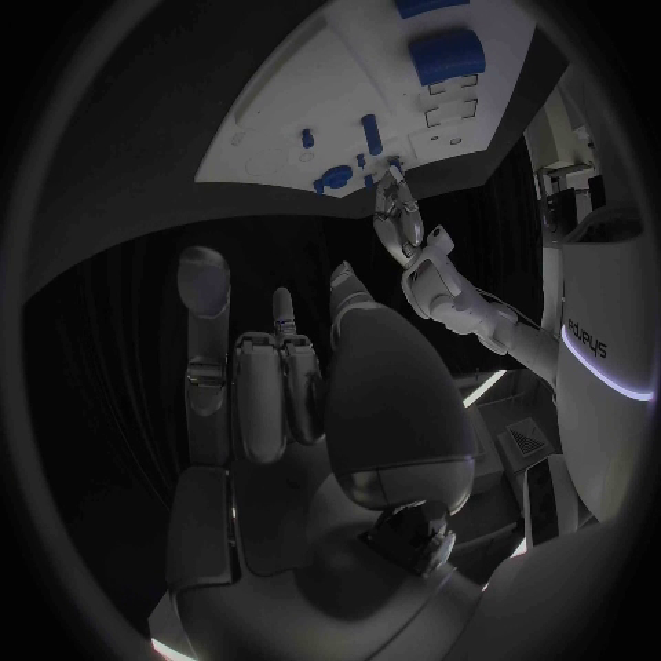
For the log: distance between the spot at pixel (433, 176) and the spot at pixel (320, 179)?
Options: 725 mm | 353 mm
353 mm
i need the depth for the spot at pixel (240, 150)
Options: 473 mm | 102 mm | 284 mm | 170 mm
170 mm
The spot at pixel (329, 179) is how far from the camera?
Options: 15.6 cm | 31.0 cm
31.0 cm
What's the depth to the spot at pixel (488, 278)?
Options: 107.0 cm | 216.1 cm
107.0 cm
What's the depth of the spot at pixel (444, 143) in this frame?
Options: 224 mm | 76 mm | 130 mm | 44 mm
224 mm
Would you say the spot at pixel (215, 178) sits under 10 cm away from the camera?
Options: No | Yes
No
